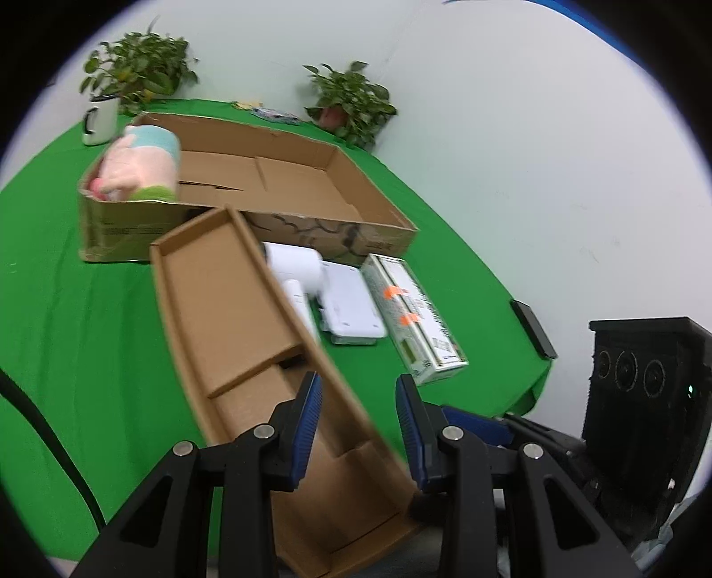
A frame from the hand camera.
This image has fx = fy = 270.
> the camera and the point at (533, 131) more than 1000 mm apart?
No
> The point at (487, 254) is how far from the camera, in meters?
0.765 m
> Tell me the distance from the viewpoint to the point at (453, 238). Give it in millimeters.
796 mm
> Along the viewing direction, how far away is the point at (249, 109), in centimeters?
96.8 cm
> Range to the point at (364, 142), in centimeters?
115.6 cm
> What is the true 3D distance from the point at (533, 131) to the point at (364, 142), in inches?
32.1 in
